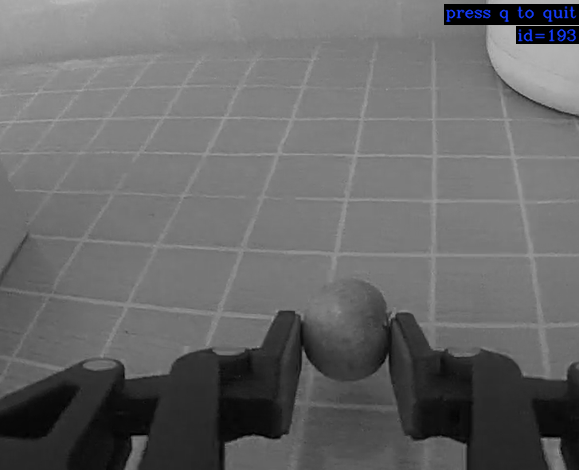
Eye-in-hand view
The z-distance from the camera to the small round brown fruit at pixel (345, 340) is 12 centimetres.
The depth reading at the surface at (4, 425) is 8 centimetres.
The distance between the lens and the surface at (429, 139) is 27 centimetres.
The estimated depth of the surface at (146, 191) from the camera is 26 centimetres.
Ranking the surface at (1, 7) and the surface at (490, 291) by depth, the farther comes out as the surface at (1, 7).
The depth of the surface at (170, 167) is 28 centimetres.
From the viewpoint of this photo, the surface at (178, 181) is 27 centimetres away.
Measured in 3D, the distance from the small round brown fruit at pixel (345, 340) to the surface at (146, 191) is 17 centimetres.
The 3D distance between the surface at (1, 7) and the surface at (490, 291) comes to 45 centimetres.
